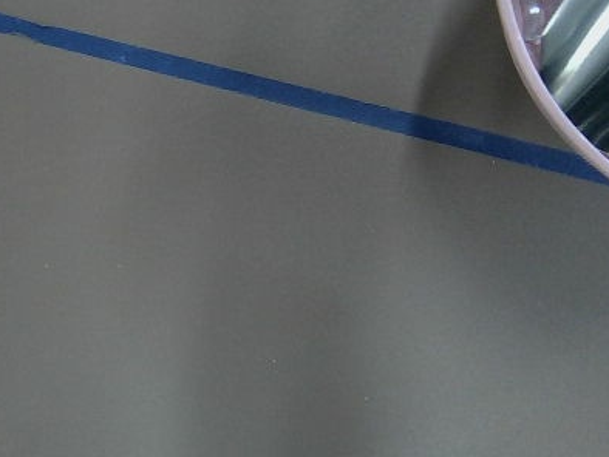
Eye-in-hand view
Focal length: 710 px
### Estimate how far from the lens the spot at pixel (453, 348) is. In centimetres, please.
33.7

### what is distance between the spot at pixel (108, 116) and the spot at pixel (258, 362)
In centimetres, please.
14.2

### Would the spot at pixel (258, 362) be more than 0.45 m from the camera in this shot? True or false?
False

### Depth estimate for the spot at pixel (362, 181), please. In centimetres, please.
33.7

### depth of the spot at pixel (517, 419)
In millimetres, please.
335

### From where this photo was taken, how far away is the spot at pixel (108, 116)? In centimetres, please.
34.7

